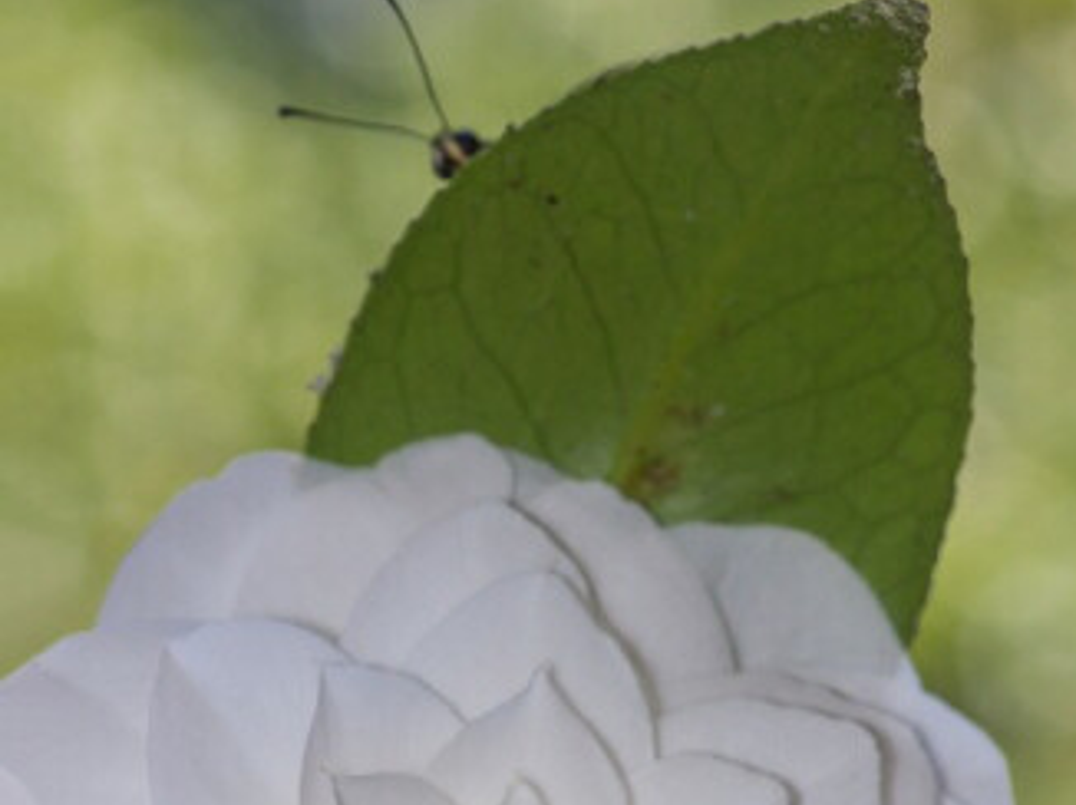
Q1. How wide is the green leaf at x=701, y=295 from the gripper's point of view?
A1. 40 mm.

